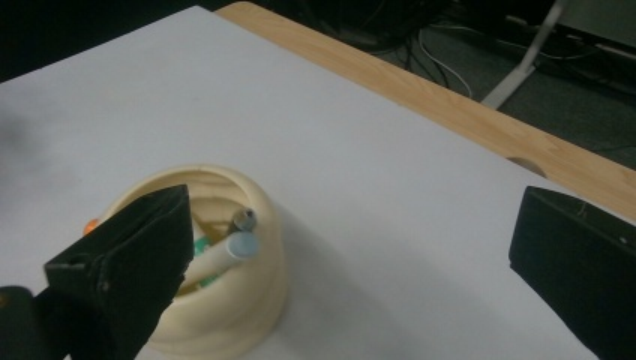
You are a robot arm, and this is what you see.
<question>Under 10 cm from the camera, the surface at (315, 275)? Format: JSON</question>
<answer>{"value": false}</answer>
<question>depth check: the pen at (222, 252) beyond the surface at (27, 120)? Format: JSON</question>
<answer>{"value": false}</answer>
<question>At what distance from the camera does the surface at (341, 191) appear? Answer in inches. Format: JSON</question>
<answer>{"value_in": 12.1}</answer>
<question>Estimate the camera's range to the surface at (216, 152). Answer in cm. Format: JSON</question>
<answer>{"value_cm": 33.6}</answer>
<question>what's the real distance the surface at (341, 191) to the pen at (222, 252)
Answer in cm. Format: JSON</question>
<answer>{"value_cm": 17.3}</answer>
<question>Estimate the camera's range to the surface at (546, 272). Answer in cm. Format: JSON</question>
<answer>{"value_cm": 7.6}</answer>
